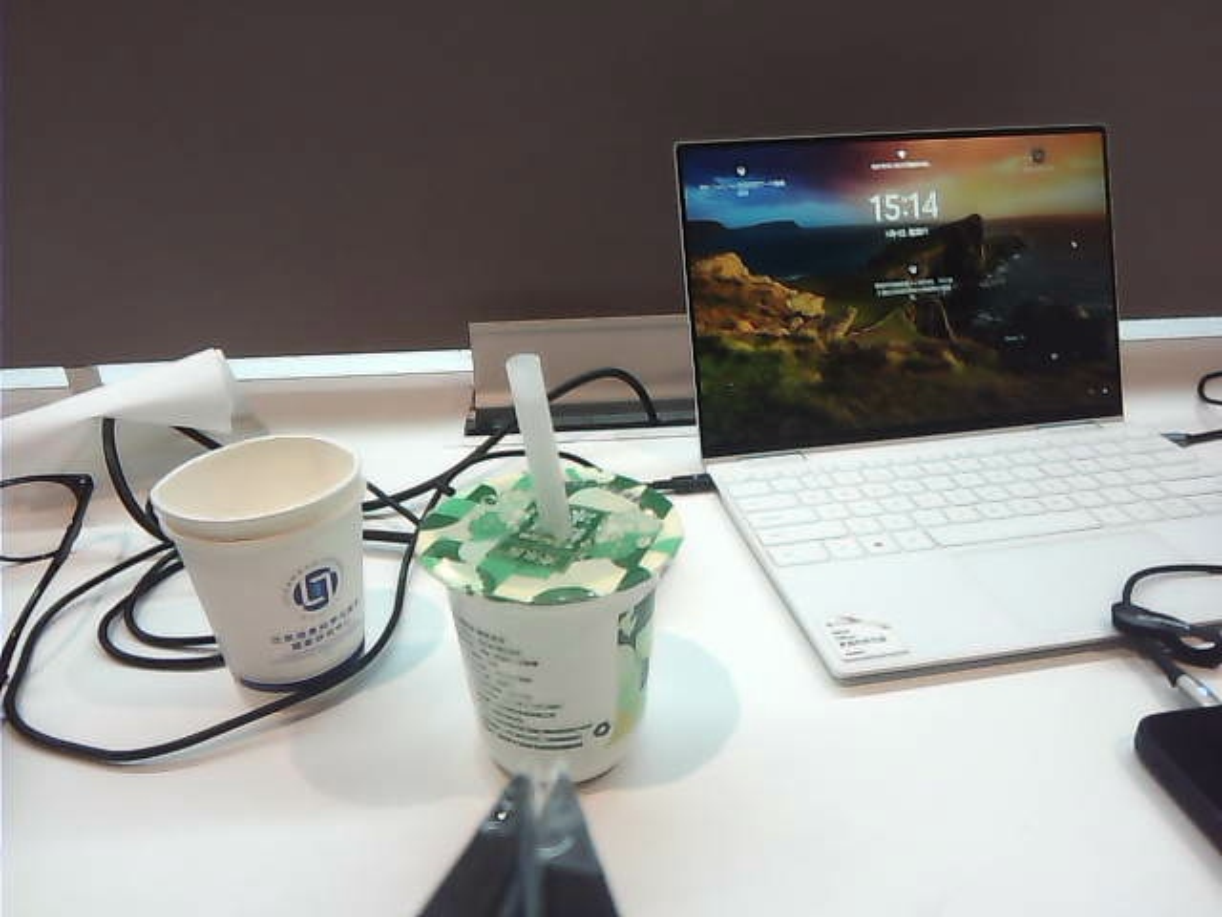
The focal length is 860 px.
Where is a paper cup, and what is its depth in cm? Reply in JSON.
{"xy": [270, 553], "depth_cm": 31.9}
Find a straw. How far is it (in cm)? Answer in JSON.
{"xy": [541, 451], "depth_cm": 27.9}
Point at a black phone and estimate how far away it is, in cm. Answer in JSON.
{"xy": [1186, 757], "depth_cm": 30.8}
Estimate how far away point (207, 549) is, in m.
0.315
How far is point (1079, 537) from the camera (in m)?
0.454
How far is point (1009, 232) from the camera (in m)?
0.571
